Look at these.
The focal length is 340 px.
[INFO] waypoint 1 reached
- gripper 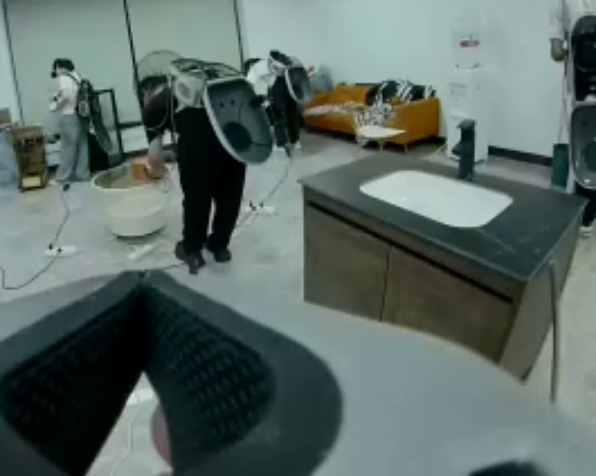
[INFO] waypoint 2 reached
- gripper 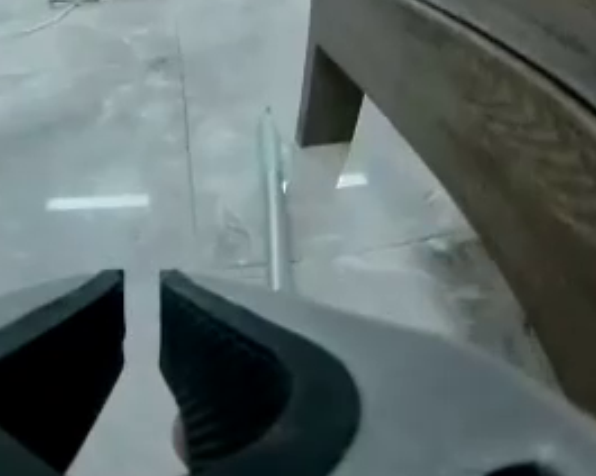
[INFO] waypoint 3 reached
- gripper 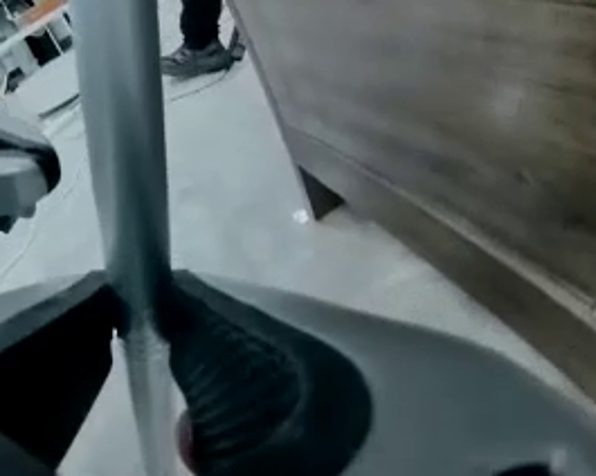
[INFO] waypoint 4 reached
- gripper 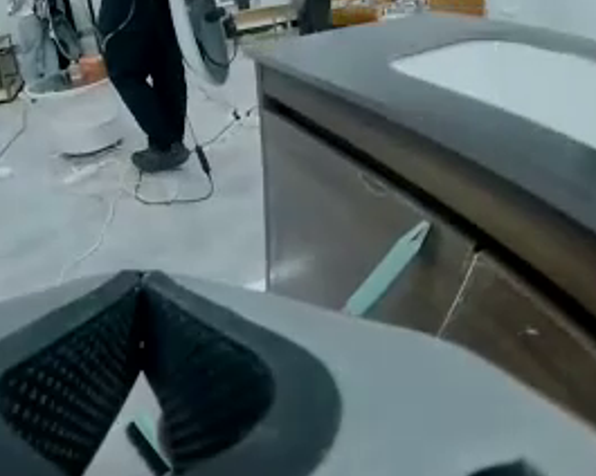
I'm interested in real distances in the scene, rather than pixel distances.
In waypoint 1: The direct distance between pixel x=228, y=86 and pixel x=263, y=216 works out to 1.3 m.
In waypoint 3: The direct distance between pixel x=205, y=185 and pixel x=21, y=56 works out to 3.0 m.
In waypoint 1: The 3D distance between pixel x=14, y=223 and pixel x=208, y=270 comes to 2.0 m.
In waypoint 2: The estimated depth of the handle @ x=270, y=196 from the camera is 0.3 m.
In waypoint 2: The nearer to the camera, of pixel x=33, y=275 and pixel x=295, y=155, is pixel x=33, y=275.
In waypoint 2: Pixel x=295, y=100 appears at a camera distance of 0.5 m.
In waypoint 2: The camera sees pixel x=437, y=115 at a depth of 0.2 m.
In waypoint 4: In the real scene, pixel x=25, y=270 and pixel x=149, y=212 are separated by 0.6 m, point to point.
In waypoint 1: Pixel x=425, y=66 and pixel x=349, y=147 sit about 1.3 m from each other.
